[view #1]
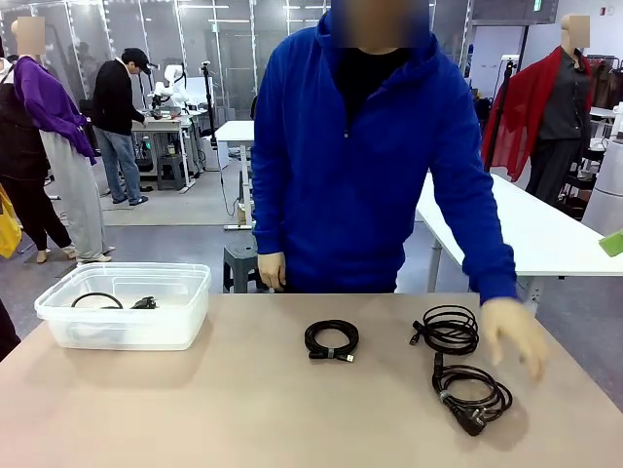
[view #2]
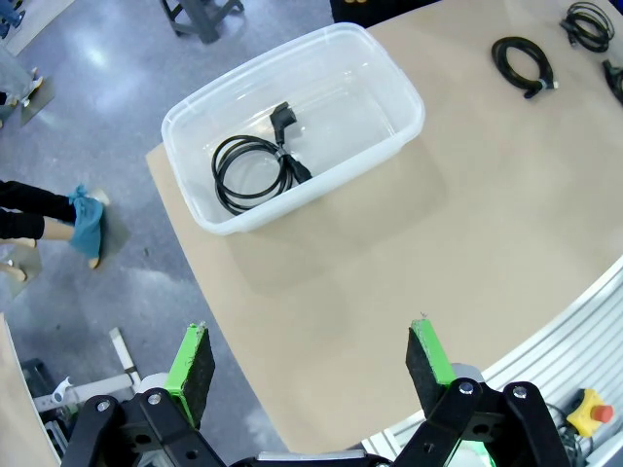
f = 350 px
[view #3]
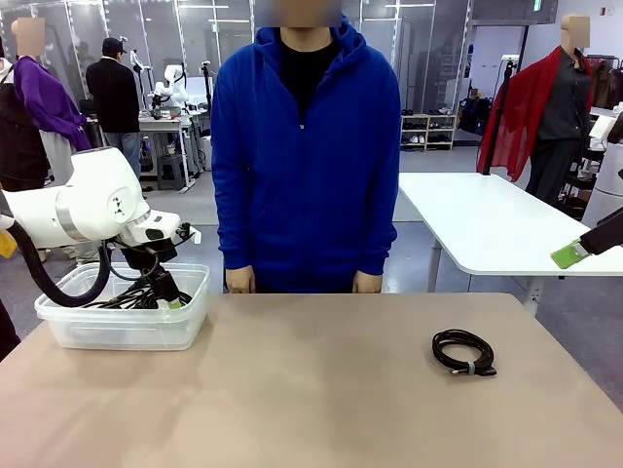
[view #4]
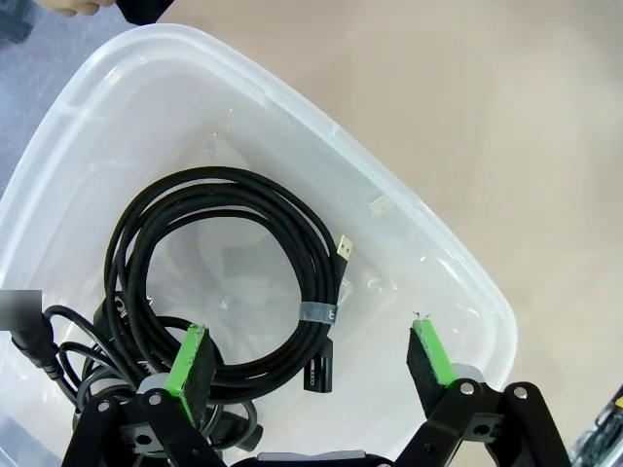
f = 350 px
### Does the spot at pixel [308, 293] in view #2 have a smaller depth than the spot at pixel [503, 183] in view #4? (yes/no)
no

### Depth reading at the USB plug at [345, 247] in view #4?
~21.8cm

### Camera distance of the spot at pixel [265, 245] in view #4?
~22.4cm

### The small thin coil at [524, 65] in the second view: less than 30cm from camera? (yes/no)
no

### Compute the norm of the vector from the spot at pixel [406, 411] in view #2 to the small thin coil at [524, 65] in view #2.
~64.4cm

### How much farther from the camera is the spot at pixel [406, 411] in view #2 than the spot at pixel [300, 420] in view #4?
20.7cm

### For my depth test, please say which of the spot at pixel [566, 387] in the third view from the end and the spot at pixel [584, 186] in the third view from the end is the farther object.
the spot at pixel [566, 387] in the third view from the end

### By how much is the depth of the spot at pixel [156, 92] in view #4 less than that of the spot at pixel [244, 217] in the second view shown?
29.5cm

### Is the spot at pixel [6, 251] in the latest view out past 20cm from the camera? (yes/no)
no

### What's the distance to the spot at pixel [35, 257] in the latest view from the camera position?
~13.7cm

